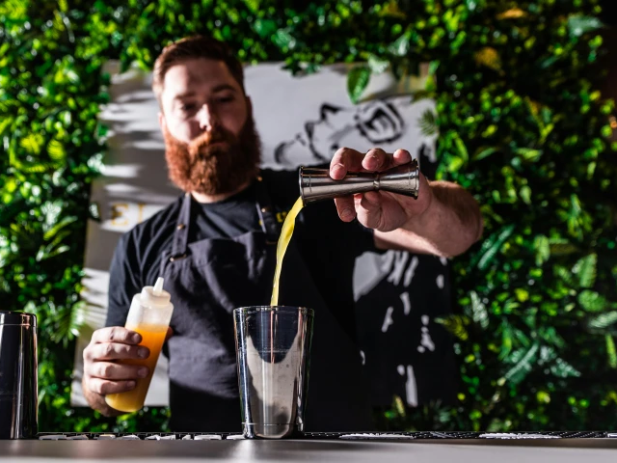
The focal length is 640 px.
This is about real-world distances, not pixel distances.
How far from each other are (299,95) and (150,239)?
72 centimetres

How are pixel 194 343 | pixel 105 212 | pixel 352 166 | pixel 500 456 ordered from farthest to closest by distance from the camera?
1. pixel 105 212
2. pixel 194 343
3. pixel 352 166
4. pixel 500 456

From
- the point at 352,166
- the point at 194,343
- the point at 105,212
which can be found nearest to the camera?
the point at 352,166

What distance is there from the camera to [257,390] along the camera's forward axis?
73cm

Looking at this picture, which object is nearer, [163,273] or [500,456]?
[500,456]

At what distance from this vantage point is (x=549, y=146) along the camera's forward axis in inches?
90.6

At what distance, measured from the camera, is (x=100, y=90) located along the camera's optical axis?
2286 millimetres

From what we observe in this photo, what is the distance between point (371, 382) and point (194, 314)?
61cm

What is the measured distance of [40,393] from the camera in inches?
79.9

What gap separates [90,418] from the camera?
6.69 feet

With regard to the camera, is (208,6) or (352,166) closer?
(352,166)

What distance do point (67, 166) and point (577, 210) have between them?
1.76 metres

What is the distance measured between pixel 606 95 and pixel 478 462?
2.37 metres

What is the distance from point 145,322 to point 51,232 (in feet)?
3.64

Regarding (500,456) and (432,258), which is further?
(432,258)

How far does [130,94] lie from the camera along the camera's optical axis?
7.46ft

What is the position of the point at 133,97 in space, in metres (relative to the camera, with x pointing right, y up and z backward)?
(-0.62, 0.48, -2.27)

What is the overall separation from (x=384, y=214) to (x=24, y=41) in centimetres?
167

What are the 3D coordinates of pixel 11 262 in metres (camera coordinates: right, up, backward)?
(-1.01, -0.11, -2.15)

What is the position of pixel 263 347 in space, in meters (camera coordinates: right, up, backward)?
(-0.05, -0.13, -0.73)

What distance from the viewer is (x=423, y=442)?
0.64m

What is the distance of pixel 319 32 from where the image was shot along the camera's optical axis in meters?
2.32

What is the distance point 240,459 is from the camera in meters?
0.44
